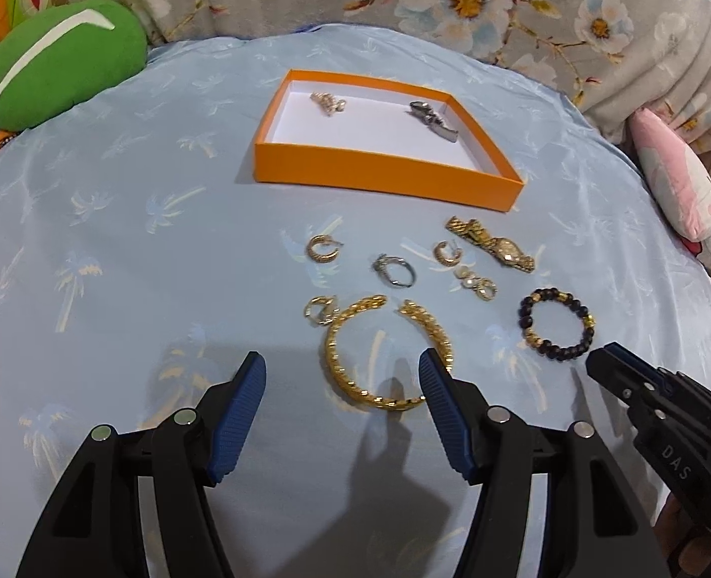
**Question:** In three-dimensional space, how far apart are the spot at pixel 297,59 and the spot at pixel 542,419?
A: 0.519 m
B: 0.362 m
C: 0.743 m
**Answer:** A: 0.519 m

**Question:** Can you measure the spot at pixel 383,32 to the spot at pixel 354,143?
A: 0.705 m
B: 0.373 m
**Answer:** B: 0.373 m

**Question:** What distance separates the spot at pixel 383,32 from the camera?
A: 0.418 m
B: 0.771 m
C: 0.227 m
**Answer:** A: 0.418 m

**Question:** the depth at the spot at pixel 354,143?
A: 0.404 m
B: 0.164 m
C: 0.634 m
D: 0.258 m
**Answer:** D: 0.258 m

